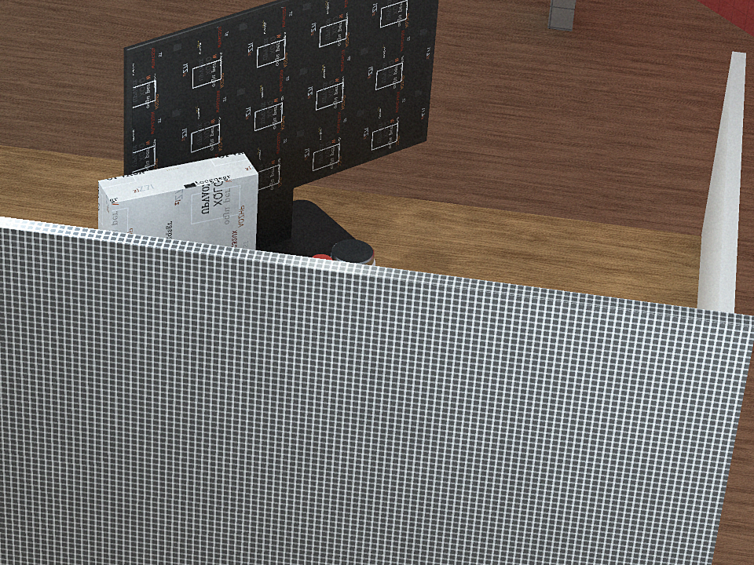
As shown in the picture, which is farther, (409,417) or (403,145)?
(403,145)

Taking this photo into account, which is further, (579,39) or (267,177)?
(579,39)

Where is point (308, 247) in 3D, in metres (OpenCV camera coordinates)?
(-0.101, -0.052, 3.766)

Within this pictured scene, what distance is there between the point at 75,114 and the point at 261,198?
2.105m

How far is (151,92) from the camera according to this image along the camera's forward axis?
344.6cm

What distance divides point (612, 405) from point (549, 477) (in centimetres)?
13.3

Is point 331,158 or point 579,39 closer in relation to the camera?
point 331,158

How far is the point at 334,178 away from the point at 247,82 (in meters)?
2.029

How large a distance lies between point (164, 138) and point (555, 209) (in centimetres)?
213.1

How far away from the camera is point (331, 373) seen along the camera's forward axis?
2902mm

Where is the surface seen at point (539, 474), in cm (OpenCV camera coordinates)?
(18.8, 22.2, 294.8)

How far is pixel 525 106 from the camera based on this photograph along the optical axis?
584.9 centimetres

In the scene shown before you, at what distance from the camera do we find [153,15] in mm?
6071

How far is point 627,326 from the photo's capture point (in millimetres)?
2806

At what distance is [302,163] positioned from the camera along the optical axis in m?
3.697

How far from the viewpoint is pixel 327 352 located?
2.886m

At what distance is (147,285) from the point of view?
2.865m
